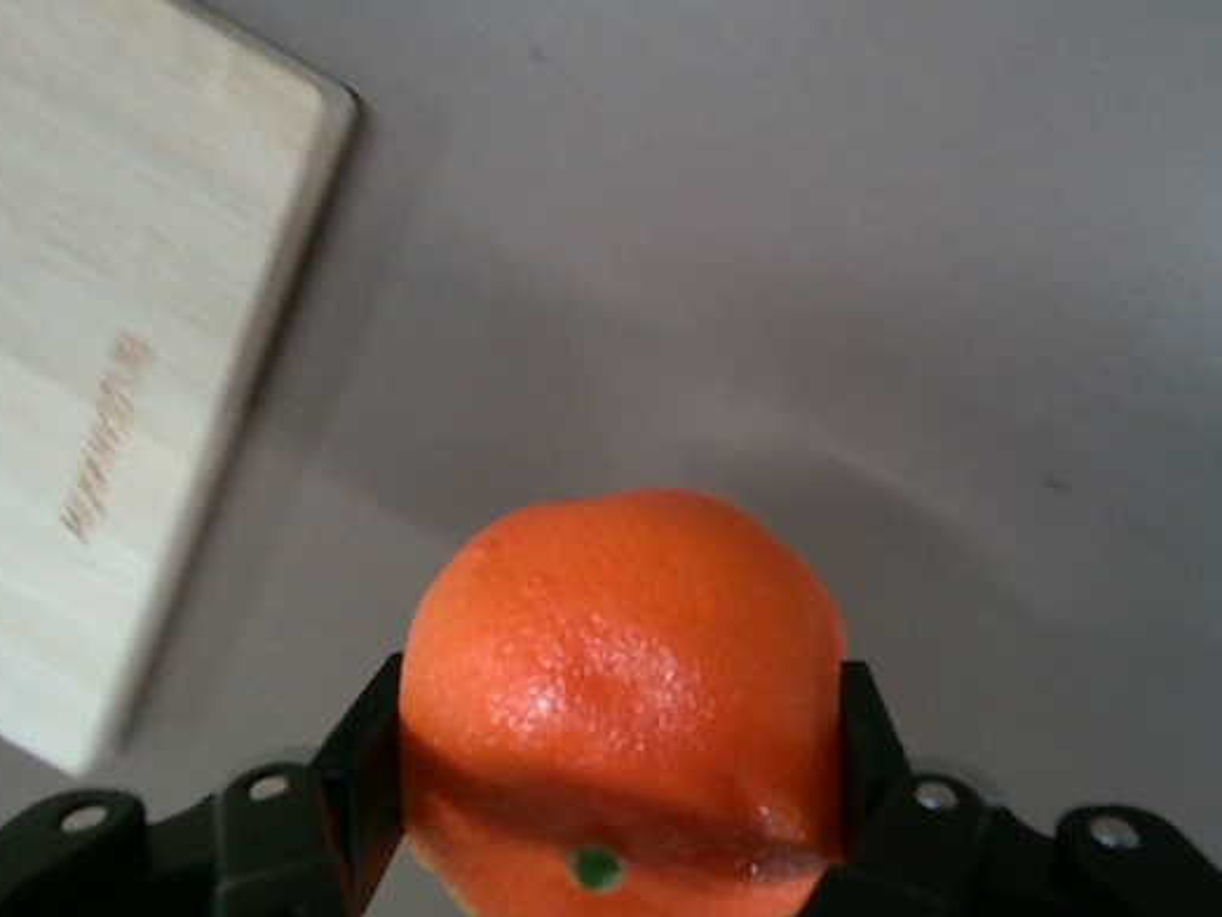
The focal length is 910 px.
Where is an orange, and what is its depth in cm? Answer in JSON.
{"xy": [622, 657], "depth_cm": 12.3}
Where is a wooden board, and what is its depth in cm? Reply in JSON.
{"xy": [132, 158], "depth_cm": 22.6}
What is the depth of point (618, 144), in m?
0.221
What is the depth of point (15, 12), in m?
0.220
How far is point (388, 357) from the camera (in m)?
0.246
